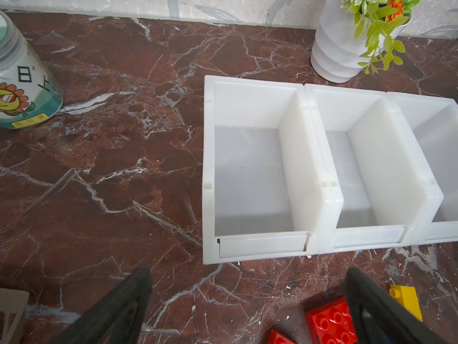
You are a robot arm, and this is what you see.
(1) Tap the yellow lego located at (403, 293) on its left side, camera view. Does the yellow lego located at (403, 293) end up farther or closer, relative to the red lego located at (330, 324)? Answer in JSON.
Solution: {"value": "farther"}
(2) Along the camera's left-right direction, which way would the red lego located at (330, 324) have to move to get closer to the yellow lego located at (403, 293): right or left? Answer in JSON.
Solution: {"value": "right"}
